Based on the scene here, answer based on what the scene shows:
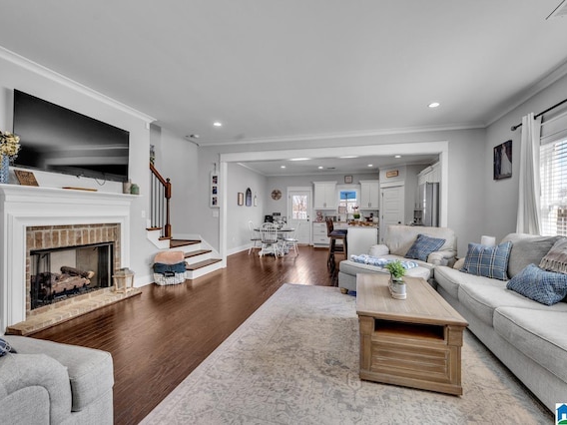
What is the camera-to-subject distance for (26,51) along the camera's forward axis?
247 cm

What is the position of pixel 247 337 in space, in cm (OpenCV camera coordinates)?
(-33, 116, 240)

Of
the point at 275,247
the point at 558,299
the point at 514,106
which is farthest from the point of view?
the point at 275,247

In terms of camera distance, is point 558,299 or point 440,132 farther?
point 440,132

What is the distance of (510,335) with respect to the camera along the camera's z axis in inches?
66.2

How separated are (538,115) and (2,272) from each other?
5695 mm

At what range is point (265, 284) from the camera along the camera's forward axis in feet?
13.6

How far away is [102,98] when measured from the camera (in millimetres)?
3402

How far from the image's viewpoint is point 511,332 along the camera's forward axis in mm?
1673

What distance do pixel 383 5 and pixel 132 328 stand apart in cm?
354

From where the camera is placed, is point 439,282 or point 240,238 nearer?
point 439,282

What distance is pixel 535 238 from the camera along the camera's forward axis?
2494 millimetres

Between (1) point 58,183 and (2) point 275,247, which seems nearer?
(1) point 58,183

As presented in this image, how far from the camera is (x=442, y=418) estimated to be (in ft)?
4.69

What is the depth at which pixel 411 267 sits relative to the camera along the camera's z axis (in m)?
3.23

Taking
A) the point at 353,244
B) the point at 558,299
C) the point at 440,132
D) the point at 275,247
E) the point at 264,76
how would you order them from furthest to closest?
the point at 275,247 > the point at 353,244 > the point at 440,132 > the point at 264,76 > the point at 558,299

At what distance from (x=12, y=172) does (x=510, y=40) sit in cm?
468

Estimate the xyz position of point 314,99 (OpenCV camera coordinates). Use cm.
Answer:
(41, -147, 330)

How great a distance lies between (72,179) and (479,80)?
4.78m

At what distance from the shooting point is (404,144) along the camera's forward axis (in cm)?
433

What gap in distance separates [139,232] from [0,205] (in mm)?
1665

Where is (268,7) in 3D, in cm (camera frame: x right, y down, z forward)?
(-11, -146, 182)

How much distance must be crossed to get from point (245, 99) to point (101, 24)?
1.60 meters
